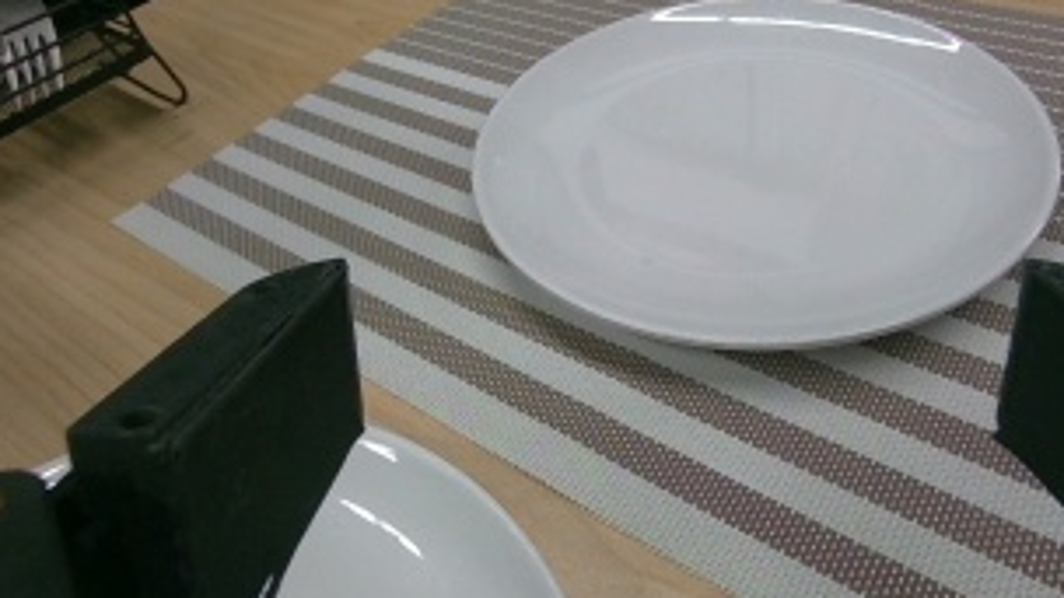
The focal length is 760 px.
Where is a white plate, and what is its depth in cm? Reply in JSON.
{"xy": [768, 162], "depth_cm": 28.1}
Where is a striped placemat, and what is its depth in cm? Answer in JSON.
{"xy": [810, 470], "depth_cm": 19.5}
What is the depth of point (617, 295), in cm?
22.9
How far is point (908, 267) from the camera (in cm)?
23.2
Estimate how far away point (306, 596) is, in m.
0.181
